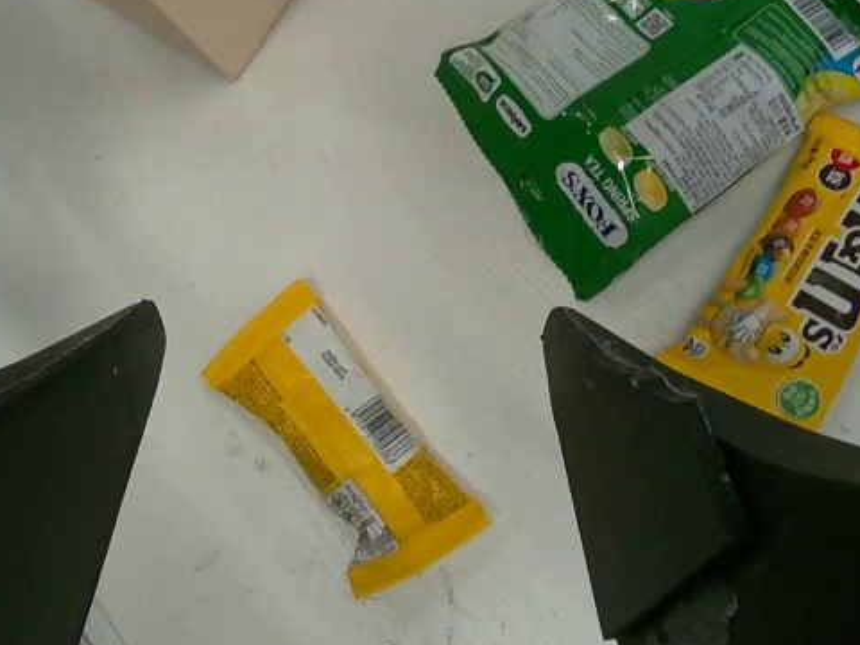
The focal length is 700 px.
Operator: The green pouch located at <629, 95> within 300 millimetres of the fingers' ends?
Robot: yes
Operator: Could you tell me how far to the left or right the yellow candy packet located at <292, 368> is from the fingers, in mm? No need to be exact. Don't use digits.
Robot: left: thirty-five millimetres
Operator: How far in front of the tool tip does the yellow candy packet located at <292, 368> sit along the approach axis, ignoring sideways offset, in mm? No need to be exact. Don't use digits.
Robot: seventy-seven millimetres
